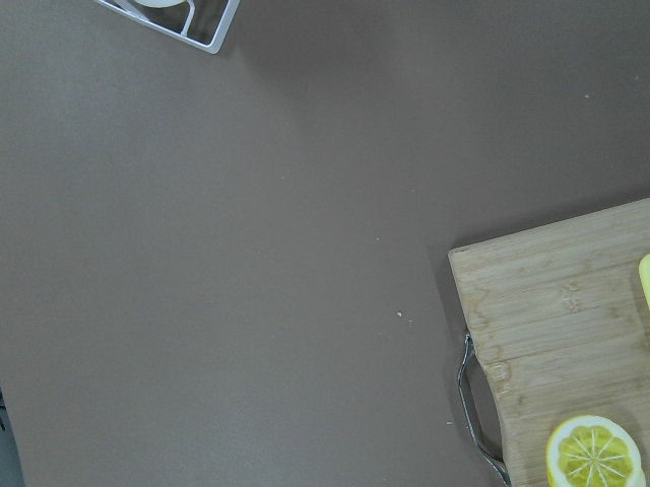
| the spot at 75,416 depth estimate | 0.398 meters |
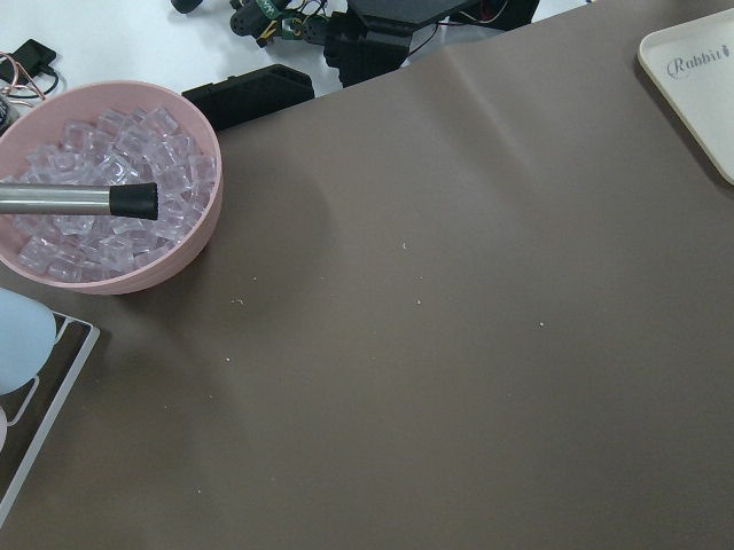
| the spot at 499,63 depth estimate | 0.612 meters |
